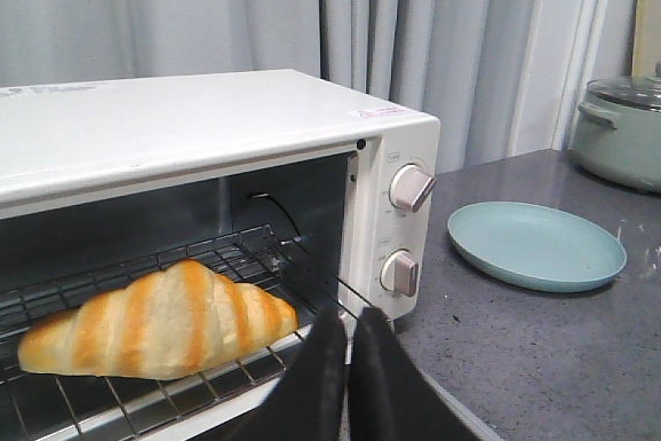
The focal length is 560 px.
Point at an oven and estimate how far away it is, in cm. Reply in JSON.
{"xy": [286, 179], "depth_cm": 45.7}
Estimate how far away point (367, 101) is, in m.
0.445
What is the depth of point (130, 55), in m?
0.608
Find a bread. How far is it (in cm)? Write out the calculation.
Position in the image: (182, 320)
Edge pixels: (136, 280), (172, 378)
Size in pixels = √((172 - 136)² + (378 - 280)²) = 104 px
Real size ≈ 6.2 cm
Depth = focal length × real size / size in pixels = 560 × 6.2 / 104 = 33.4 cm
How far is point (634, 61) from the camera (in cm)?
101.9
